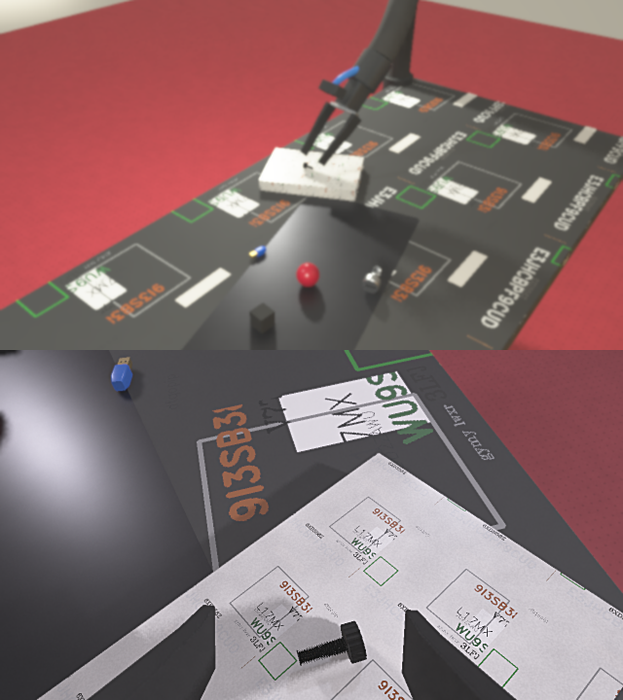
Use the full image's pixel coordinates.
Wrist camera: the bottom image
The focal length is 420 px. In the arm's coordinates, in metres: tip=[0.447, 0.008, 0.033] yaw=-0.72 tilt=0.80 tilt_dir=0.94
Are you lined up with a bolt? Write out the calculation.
Bolt: pixel (340, 645)
Spot straight below the gripper: (314, 668)
Gap right in the image: about 0.010 m
Gap up in the image: about 0.005 m
Image right, in the arm's axes = (cos(yaw), sin(yaw)) = (cos(-0.72), sin(-0.72)) = (0.752, -0.659)
Image up, in the arm's axes = (-sin(yaw), cos(yaw)) = (0.659, 0.752)
Move = gap right * image right + gap up * image up = 0.010 * (0.752, -0.659) + 0.005 * (0.659, 0.752) = (0.011, -0.003) m
Goal = tip + move = (0.447, 0.008) + (0.011, -0.003) = (0.458, 0.005) m
Length of the move = sqrt(0.011^2 + (-0.003)^2) = 0.011 m
Lined up (within 0.02 m)? 0.011 < 0.02, so yes
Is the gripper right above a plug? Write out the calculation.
Plug: pixel (121, 375)
Spot straight below the gripper: (314, 668)
Gap right in the image: about -0.146 m
Gap up in the image: about 0.220 m
Image right, in the arm's axes = (cos(yaw), sin(yaw)) = (cos(-0.72), sin(-0.72)) = (0.752, -0.659)
Image up, in the arm's axes = (-sin(yaw), cos(yaw)) = (0.659, 0.752)
Move = gap right * image right + gap up * image up = -0.146 * (0.752, -0.659) + 0.220 * (0.659, 0.752) = (0.035, 0.262) m
Goal = tip + move = (0.447, 0.008) + (0.035, 0.262) = (0.482, 0.270) m
Length of the move = sqrt(0.035^2 + 0.262^2) = 0.264 m
Lined up (within 0.02 m)? 0.264 >= 0.02, so no
